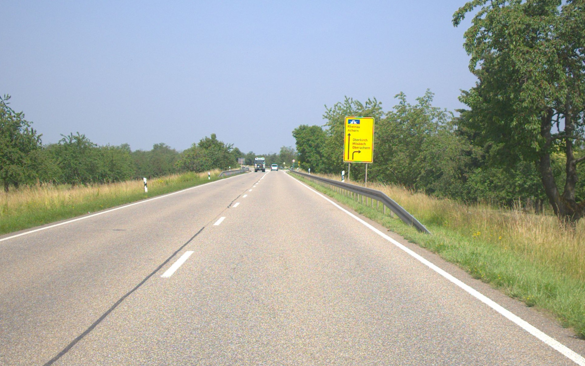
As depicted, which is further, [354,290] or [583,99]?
[583,99]

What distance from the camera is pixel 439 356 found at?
8.49 m

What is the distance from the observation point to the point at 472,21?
26739 mm

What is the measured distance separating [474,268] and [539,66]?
36.2 ft

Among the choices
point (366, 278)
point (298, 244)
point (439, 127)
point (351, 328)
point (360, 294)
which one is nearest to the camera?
point (351, 328)

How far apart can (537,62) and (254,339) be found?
17675mm

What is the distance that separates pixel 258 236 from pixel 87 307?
36.5ft

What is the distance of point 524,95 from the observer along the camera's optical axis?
25486 millimetres

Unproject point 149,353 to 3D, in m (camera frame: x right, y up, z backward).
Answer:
(-1.14, -1.35, -8.40)

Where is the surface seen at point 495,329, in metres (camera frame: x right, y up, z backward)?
(1.90, -1.36, -9.89)

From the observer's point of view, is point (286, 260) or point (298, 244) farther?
point (298, 244)

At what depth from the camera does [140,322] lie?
10083mm

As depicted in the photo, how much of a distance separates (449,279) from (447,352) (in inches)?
217

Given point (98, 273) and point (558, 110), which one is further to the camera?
point (558, 110)

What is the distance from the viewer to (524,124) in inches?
997

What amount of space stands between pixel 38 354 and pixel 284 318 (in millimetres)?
2917

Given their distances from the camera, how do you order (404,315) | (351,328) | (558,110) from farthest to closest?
(558,110), (404,315), (351,328)

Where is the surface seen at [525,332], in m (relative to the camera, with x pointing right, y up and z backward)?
(2.14, -1.36, -9.71)

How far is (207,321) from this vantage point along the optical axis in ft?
33.6

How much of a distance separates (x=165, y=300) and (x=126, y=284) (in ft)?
5.24

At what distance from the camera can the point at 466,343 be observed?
913 centimetres

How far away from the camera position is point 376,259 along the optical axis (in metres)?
17.0

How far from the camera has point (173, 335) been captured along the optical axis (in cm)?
932
